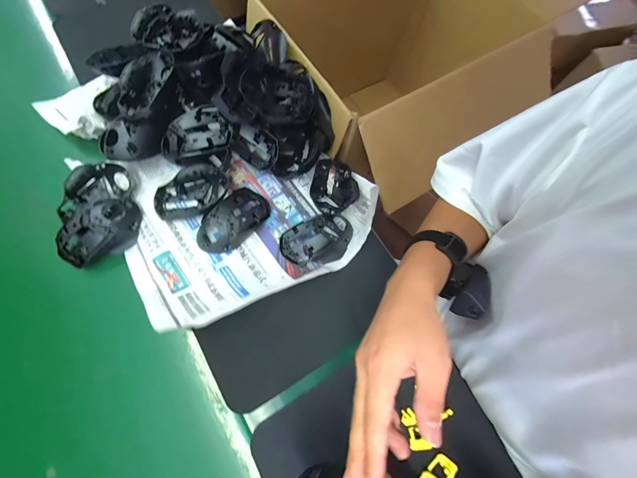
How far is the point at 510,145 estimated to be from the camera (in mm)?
267

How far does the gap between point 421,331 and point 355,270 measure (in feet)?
0.674

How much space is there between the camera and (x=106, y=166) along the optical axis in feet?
1.330

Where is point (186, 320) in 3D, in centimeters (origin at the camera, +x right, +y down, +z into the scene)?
(-14.9, 9.2, 31.5)

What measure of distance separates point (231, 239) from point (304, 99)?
0.241 m

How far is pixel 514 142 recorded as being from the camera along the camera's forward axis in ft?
0.864

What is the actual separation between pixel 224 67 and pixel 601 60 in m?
1.924

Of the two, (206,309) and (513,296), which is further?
(206,309)

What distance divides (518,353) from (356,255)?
0.746 feet

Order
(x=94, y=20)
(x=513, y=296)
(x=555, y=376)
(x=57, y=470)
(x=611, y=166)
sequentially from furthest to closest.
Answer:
(x=94, y=20), (x=57, y=470), (x=513, y=296), (x=555, y=376), (x=611, y=166)

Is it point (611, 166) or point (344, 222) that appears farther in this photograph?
point (344, 222)

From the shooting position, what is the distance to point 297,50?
481 mm

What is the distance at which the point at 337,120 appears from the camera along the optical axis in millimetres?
467

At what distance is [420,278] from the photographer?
0.881 ft

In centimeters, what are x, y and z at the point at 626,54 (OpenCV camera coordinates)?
(160.3, -95.8, 144.9)

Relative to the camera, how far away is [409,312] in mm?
236

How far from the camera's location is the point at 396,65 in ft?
3.995

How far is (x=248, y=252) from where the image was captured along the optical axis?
419 millimetres

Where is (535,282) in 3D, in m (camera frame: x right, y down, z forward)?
(0.180, 0.036, 0.231)

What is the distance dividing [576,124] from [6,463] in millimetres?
657

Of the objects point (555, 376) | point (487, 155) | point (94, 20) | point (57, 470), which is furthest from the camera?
point (94, 20)

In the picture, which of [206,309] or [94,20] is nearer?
[206,309]

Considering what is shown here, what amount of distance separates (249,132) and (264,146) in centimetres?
2.8
